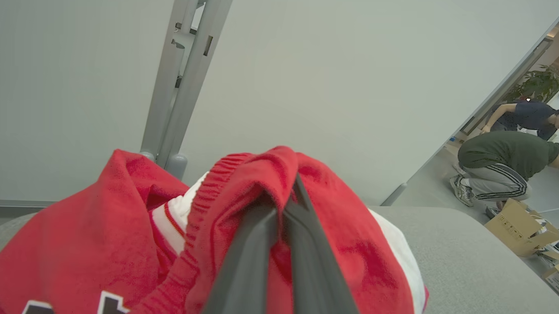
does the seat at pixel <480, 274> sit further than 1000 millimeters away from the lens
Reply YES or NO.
NO.

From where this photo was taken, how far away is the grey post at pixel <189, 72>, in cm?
43.4

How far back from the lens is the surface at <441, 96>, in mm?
734

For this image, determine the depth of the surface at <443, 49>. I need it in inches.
24.0

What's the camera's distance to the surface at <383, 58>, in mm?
567

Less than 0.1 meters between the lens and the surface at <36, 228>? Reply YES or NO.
NO.

